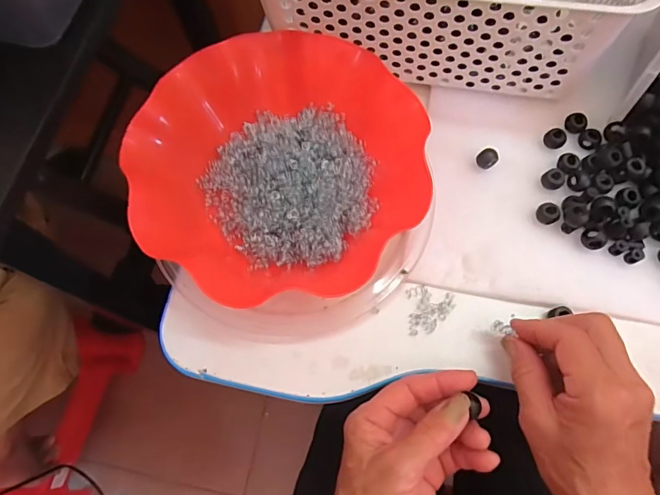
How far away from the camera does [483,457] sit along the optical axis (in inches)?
11.39

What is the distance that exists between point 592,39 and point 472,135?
0.357ft

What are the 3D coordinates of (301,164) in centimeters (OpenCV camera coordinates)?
(-2.4, -6.8, 37.1)

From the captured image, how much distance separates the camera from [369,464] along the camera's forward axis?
277mm

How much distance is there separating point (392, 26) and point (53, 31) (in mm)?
250

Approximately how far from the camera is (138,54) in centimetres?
51.8

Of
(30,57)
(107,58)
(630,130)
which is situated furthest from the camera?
(107,58)

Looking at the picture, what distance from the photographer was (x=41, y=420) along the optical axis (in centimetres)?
78.1

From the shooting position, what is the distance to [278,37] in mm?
370

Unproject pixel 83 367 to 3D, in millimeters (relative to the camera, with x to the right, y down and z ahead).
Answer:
(-462, 226, 843)

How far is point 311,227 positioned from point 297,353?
0.324 feet

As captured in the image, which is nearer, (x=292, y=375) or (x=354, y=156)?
(x=292, y=375)

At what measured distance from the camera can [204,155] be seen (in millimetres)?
391

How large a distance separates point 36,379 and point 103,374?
25.3 centimetres

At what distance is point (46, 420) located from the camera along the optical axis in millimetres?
789

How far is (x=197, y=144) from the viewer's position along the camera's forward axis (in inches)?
15.14

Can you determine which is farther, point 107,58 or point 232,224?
point 107,58

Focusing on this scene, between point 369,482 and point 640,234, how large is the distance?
275mm

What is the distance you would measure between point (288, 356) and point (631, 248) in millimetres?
278

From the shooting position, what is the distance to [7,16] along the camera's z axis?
0.295 meters

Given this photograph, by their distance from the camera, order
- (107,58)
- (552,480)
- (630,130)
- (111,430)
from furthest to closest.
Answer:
(111,430)
(107,58)
(630,130)
(552,480)

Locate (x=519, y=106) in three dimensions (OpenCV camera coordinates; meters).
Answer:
(0.174, -0.129, 0.411)

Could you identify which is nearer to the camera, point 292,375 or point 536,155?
point 292,375
